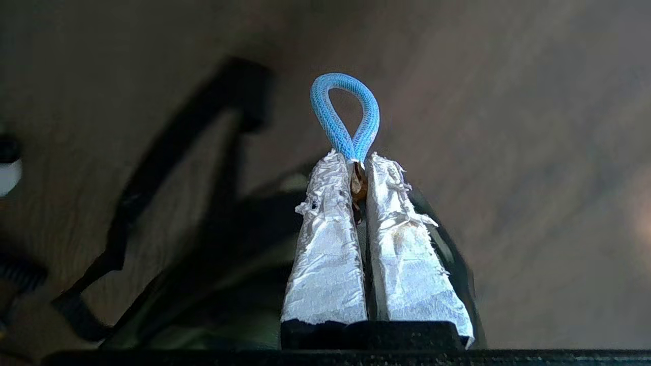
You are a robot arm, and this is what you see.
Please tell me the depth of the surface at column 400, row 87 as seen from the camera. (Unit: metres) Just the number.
0.246
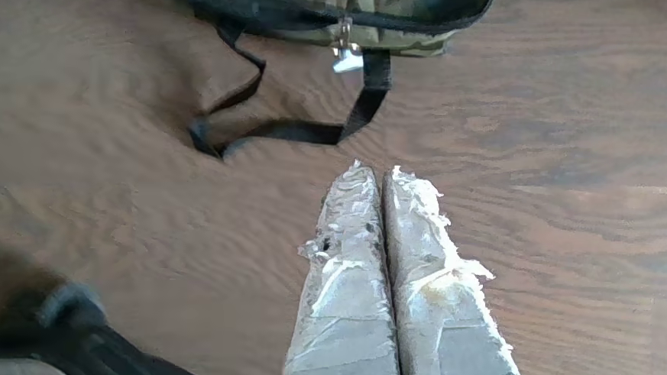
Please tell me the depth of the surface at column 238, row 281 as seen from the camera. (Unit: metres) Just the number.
0.583
